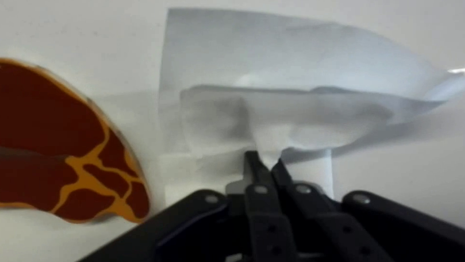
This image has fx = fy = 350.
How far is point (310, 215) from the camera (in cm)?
10.8
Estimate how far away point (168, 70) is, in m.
0.160
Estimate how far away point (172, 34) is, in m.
0.157
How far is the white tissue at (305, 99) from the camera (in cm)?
17.0
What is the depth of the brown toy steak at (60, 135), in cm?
15.6
